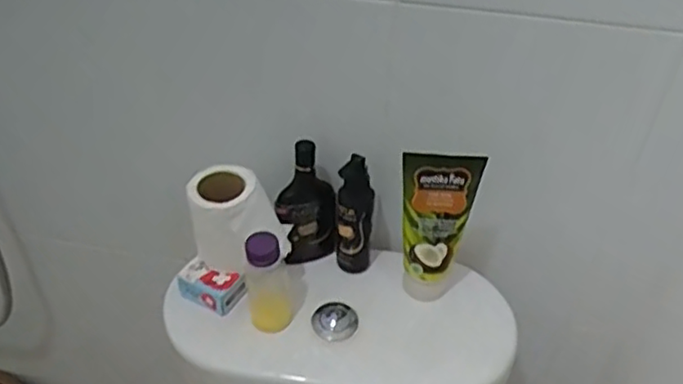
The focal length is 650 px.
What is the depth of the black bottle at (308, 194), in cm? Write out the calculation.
Edge pixels: (296, 141), (321, 258)
True span ≈ 13.0 cm
Apparent span = sqrt((321 - 296)^2 + (258 - 141)^2) = 120 px
Depth = focal length * true span / apparent span = 650 * 13.0 / 120 = 70.4 cm
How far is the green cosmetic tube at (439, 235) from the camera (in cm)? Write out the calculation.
Edge pixels: (443, 154), (435, 299)
True span ≈ 14.6 cm
Apparent span = sqrt((443 - 435)^2 + (299 - 154)^2) = 145 px
Depth = focal length * true span / apparent span = 650 * 14.6 / 145 = 65.4 cm
